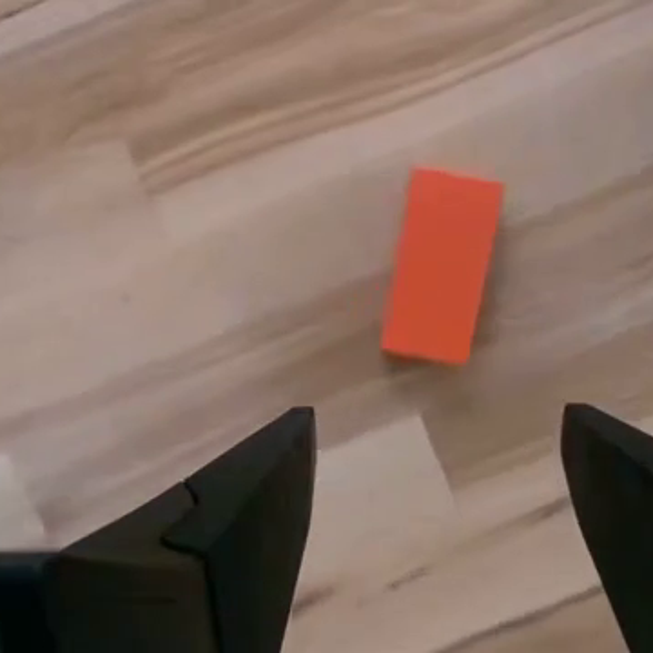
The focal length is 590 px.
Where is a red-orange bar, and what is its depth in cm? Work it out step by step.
Pixel: (445, 267)
Endpoints: (424, 360), (458, 174)
Size in pixels = sqrt((458 - 424)^2 + (360 - 174)^2) = 189 px
Real size ≈ 6.1 cm
Depth = focal length * real size / size in pixels = 590 * 6.1 / 189 = 19.0 cm
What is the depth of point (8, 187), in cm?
20.5
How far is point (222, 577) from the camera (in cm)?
6.3
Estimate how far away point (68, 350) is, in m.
0.212
